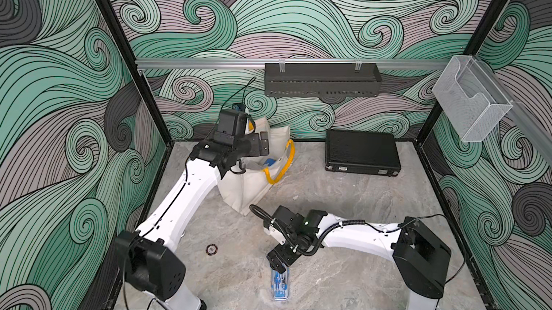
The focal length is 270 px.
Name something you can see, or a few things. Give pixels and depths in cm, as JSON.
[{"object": "black poker chip", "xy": [212, 249], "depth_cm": 90.0}]
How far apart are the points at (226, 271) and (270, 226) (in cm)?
29.2
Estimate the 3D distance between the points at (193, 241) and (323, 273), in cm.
45.4
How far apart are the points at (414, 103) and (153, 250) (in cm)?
111.8
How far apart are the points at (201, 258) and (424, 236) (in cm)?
68.8
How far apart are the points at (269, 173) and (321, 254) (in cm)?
32.4
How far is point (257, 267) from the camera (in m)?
0.864
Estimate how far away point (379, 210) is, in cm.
100.6
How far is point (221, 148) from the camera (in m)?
0.563
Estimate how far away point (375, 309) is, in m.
0.785
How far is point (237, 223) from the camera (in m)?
0.966
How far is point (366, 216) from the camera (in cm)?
98.9
